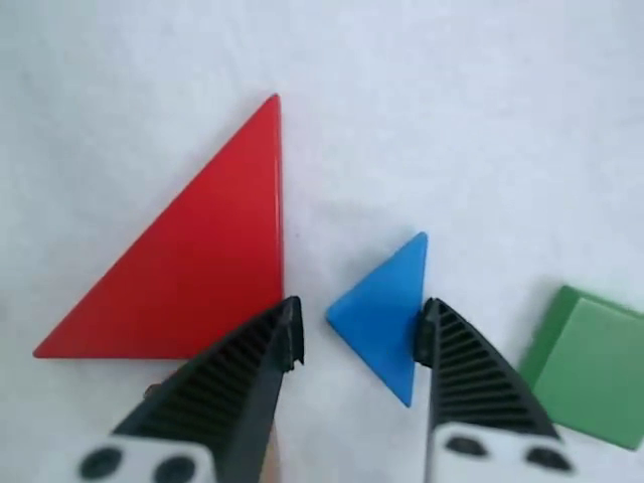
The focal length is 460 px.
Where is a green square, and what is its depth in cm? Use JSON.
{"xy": [582, 366], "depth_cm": 12.5}
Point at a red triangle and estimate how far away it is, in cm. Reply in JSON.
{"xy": [202, 271], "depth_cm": 12.9}
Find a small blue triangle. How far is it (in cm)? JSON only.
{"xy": [374, 316], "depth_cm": 12.5}
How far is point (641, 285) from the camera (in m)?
0.126
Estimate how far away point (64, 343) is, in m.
0.135
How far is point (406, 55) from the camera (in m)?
0.117
